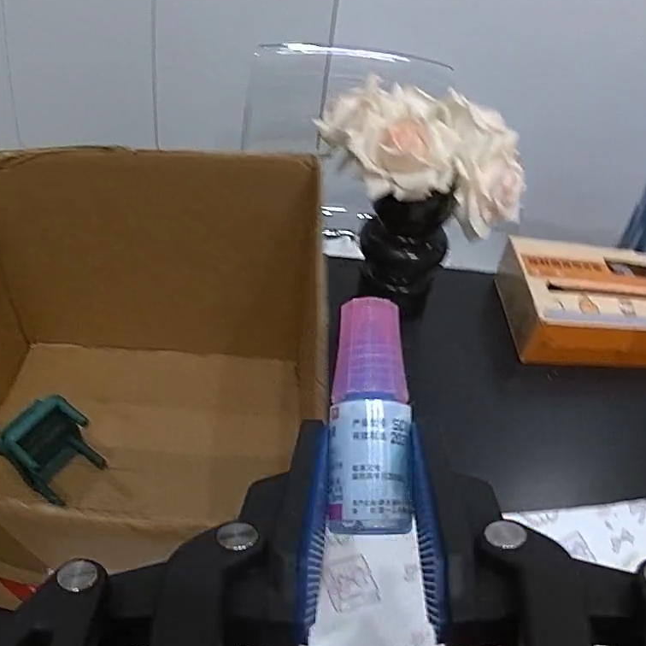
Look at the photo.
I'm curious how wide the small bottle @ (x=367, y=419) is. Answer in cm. 1.9 centimeters wide.
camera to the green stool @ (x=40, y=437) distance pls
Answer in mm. The depth is 323 millimeters.
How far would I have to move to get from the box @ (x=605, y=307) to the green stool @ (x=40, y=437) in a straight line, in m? I'd say 0.540 meters.
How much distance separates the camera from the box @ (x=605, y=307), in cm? It's 52.0 centimeters away.
